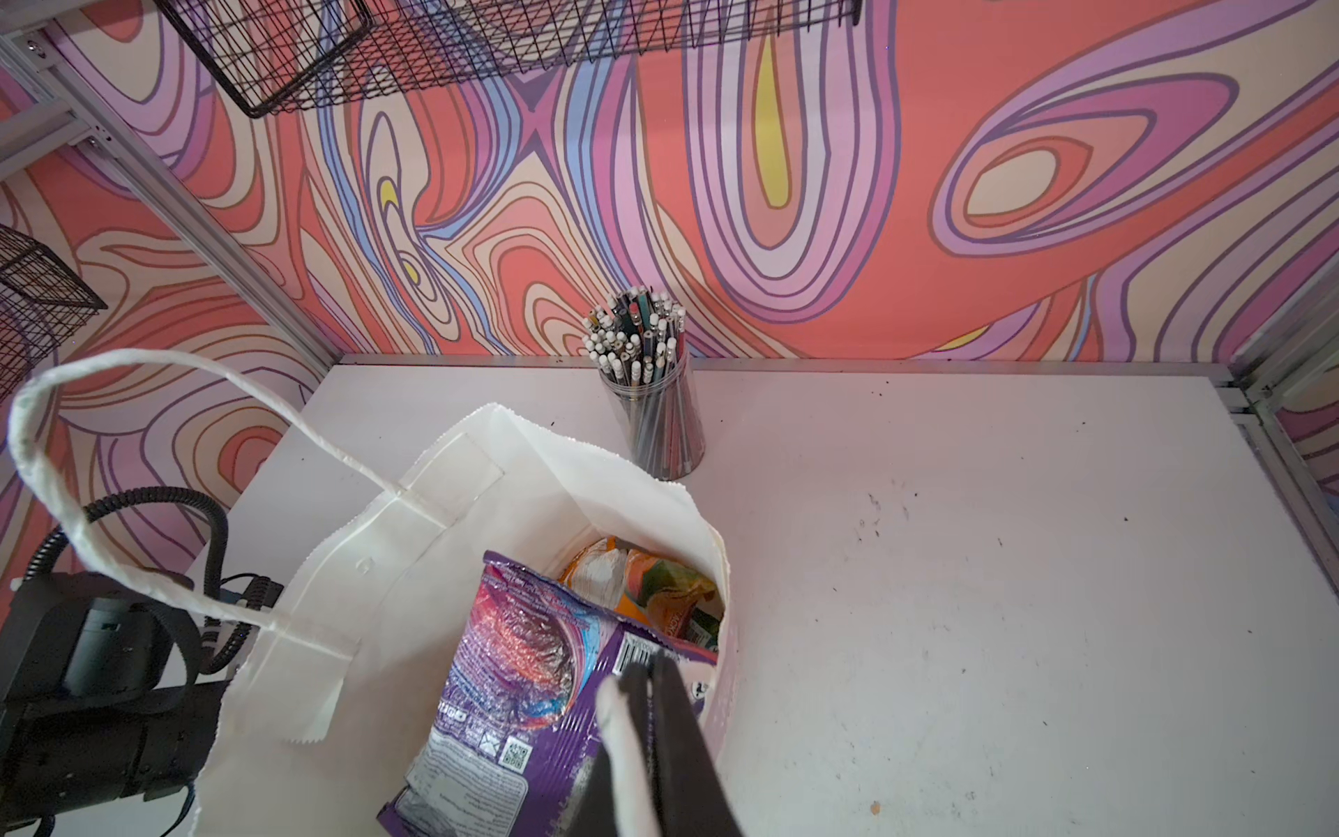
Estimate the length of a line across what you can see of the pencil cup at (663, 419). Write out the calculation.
True span ≈ 7.6 cm
Edges: (624, 432), (696, 410)
Apparent span = √((696 − 624)² + (432 − 410)²) = 75 px
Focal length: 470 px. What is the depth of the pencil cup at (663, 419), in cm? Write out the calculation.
Depth = focal length × true span / apparent span = 470 × 7.6 / 75 = 47.6 cm
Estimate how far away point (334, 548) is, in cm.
22.0
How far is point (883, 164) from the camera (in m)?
0.413
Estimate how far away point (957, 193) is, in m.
0.416
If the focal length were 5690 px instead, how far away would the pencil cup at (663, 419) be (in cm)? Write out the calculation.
Depth = focal length × true span / apparent span = 5690 × 7.6 / 75 = 576.6 cm
